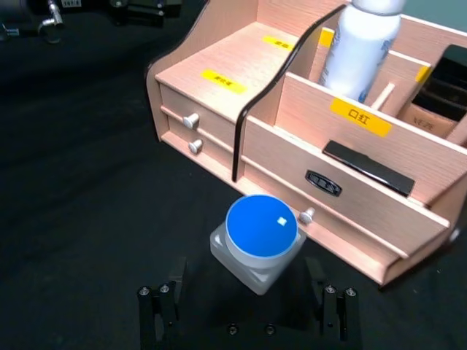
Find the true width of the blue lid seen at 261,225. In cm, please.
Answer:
5.2
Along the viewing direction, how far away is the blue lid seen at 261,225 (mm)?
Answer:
211
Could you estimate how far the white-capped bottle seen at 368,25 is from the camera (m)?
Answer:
0.198
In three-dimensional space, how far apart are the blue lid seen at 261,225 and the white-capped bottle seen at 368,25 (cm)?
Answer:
15.9
